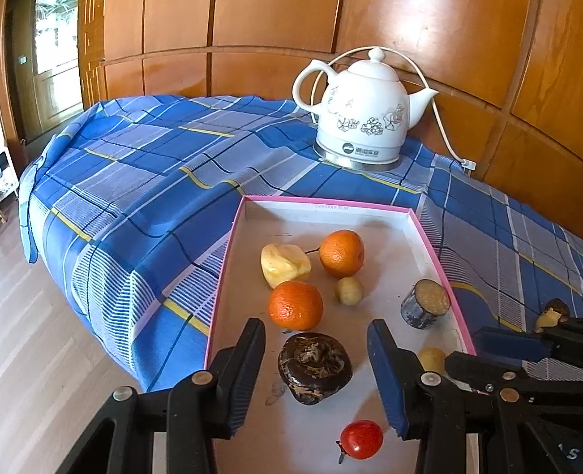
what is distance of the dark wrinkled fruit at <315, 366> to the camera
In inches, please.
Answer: 6.1
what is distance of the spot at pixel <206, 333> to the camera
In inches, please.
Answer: 7.7
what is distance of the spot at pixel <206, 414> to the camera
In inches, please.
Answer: 2.5
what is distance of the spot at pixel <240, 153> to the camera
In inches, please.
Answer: 15.9
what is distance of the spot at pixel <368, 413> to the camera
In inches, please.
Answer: 6.0
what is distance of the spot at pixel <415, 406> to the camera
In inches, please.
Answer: 2.5
